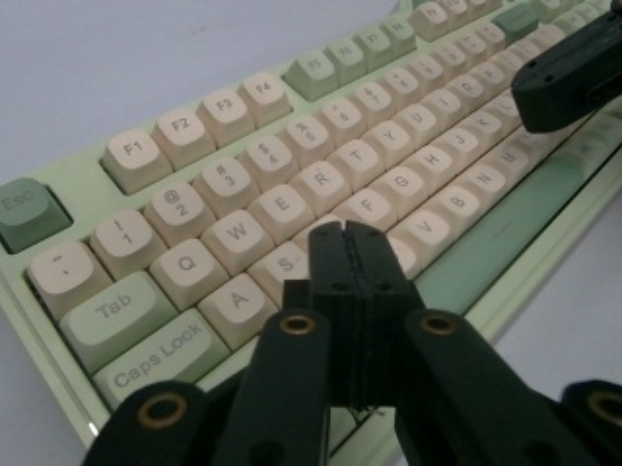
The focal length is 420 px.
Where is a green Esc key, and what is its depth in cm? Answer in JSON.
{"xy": [26, 214], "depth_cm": 12.4}
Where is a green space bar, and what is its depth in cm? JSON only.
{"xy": [463, 272], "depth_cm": 13.9}
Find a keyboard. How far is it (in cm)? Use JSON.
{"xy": [137, 247], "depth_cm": 12.5}
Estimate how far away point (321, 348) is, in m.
0.064
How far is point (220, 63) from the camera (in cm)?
23.9
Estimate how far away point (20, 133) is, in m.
0.194
